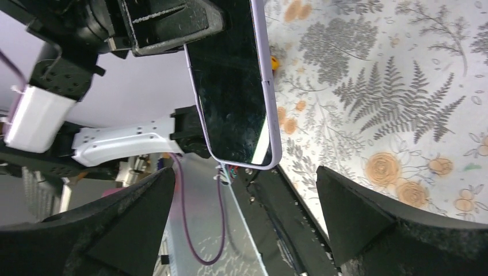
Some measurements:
Check which is nearer my gripper tips — the lilac case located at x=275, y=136 or the phone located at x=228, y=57.
A. the phone
B. the lilac case
=> B
